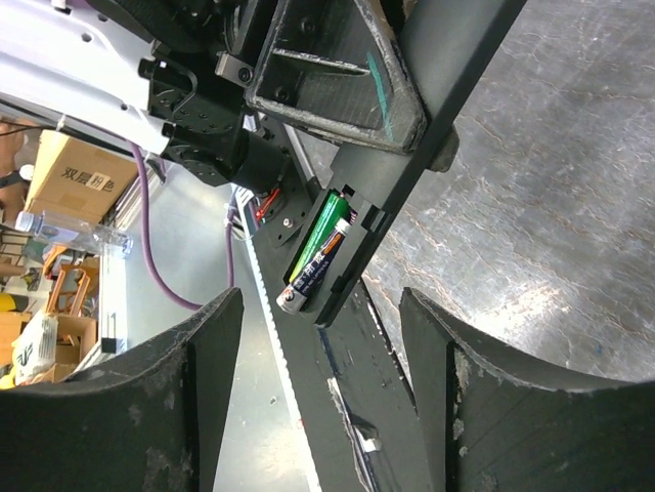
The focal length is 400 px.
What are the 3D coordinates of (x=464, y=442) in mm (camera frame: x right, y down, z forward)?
(29, 41, 83)

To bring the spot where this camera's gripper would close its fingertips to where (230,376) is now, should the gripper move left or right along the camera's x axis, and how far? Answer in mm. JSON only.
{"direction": "left", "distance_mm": 28}

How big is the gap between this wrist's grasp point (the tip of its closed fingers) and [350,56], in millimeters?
91

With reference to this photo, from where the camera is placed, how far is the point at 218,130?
322 mm

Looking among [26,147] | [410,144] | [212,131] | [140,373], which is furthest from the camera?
[26,147]

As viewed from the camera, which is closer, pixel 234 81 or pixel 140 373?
pixel 140 373

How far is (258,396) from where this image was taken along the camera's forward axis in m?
0.418

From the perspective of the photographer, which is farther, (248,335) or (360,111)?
(248,335)

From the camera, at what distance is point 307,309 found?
0.527 ft

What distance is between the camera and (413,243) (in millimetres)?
338

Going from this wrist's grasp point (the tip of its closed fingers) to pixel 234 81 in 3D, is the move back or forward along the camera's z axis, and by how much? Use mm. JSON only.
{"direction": "forward", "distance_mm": 25}

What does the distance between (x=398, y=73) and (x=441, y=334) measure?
0.085 meters

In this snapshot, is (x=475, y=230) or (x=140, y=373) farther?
(x=475, y=230)

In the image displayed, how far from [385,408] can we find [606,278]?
0.181 m

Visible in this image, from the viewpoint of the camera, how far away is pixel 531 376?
0.224 ft

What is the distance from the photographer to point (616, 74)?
0.262 meters

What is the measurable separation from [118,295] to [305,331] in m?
0.512

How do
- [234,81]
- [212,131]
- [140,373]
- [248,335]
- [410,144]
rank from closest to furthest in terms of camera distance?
[140,373], [410,144], [234,81], [212,131], [248,335]

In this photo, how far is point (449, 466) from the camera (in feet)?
0.303

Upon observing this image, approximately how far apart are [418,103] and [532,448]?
0.101 meters

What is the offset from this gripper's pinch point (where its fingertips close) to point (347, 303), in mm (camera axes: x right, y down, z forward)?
(22, 34, 220)

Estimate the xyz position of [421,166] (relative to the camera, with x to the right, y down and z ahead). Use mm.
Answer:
(33, -27, 136)

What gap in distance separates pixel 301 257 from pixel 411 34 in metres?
0.093

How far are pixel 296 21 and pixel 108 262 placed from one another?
0.795 metres

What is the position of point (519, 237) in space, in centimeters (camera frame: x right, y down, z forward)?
(13.6, -0.7, 27.9)

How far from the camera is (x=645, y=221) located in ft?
0.760

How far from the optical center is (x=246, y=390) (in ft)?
1.427
